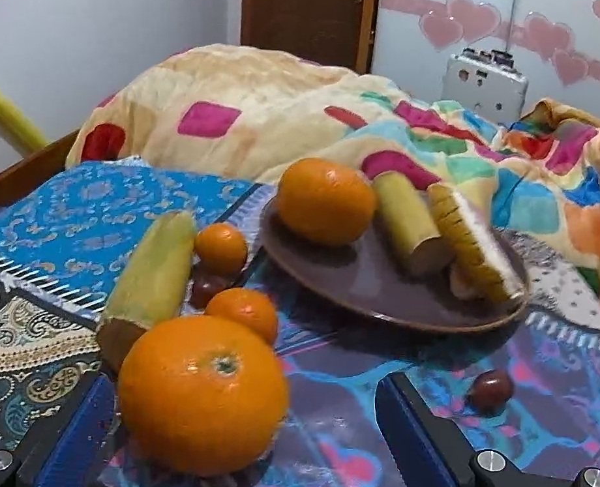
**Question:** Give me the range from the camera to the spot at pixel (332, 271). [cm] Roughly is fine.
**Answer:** 25

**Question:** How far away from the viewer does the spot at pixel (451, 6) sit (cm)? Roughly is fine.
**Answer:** 166

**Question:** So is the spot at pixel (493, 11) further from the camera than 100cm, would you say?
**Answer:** Yes.

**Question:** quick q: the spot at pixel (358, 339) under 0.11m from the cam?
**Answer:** No.

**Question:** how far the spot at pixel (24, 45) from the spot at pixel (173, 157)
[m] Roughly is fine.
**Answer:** 1.03

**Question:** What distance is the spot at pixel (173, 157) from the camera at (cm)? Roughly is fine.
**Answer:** 59

